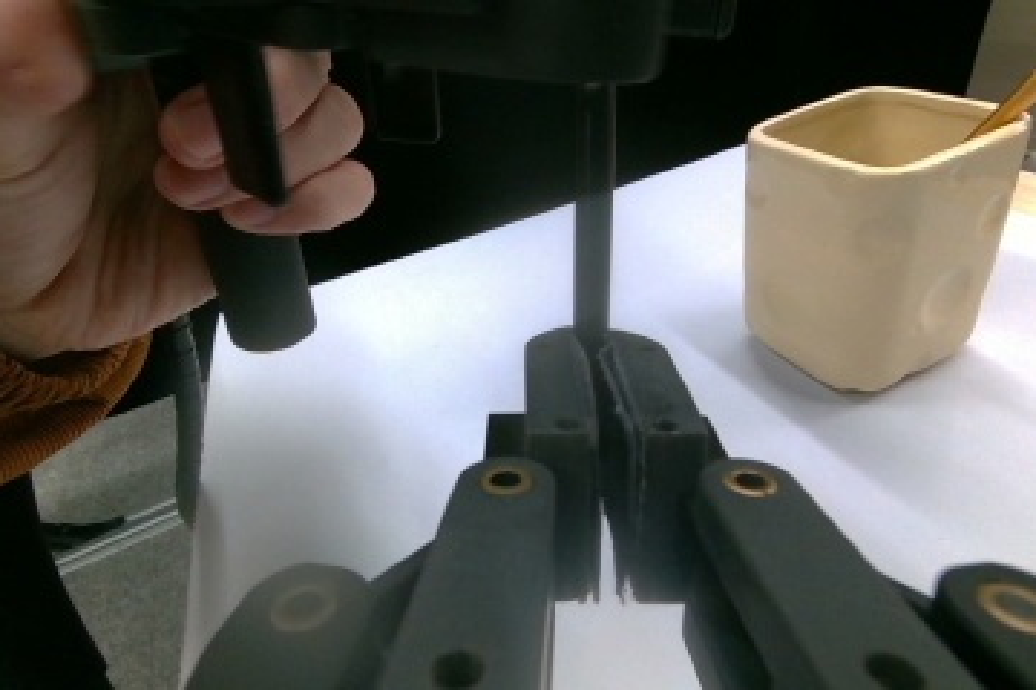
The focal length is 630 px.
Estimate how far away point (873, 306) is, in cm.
24.9
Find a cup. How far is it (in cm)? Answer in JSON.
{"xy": [879, 194], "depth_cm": 22.3}
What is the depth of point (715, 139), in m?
0.973
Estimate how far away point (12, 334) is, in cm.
16.9
